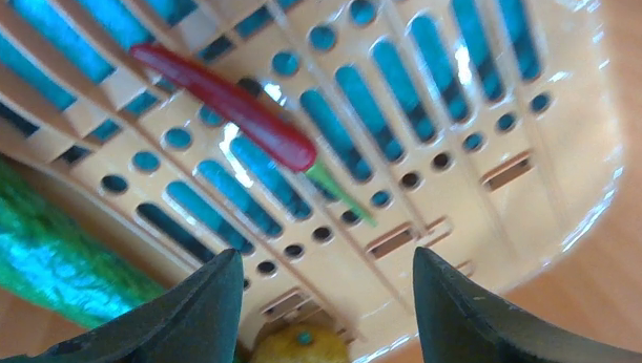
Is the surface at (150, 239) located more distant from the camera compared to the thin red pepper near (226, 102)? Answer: yes
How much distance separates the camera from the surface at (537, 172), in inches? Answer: 8.4 in
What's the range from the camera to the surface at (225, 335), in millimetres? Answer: 122 mm
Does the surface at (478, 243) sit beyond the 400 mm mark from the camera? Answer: no
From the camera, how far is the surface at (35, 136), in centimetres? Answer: 15.4 cm
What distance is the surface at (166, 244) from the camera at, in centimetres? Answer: 19.4 cm
